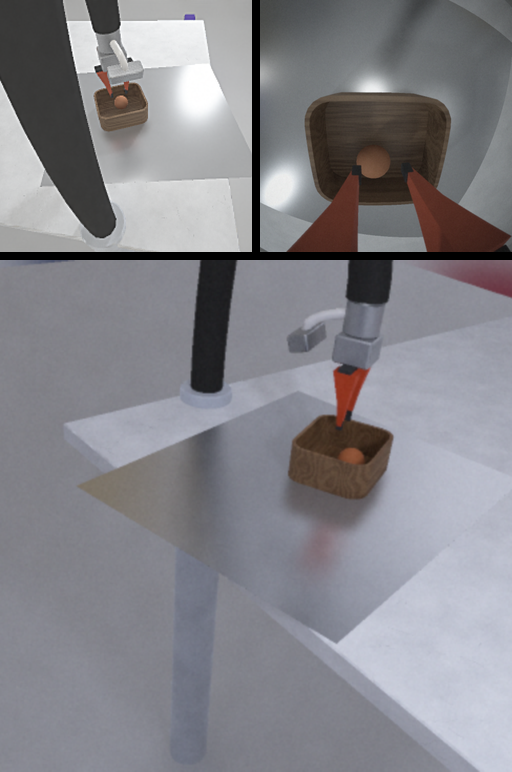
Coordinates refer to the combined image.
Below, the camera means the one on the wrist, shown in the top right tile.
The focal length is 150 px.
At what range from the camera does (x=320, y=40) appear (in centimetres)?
14.6

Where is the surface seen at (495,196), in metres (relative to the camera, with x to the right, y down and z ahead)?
(0.263, 0.164, 0.257)

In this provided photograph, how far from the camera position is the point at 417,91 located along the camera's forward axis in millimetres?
176

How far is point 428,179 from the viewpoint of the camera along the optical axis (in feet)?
0.559

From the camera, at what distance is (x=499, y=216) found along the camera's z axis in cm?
29.4

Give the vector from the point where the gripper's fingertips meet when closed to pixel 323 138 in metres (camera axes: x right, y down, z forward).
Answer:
(-0.070, -0.019, 0.048)

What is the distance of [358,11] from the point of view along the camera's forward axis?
0.140 m

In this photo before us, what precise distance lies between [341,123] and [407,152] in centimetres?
9.3

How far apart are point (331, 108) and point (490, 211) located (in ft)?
1.419

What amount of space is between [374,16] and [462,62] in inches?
5.00

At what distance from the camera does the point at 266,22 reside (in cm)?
12.4

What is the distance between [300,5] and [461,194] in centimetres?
40.1

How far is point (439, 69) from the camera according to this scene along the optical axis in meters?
0.170

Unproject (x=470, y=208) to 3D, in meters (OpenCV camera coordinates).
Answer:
(0.188, 0.179, 0.254)

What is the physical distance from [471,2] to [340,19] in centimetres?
19.7

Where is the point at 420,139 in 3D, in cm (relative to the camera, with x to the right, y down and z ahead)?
(4.6, 1.7, 19.0)

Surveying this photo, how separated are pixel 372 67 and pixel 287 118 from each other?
13.1 centimetres

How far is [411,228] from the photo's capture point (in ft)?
0.817

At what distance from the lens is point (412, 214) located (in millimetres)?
235
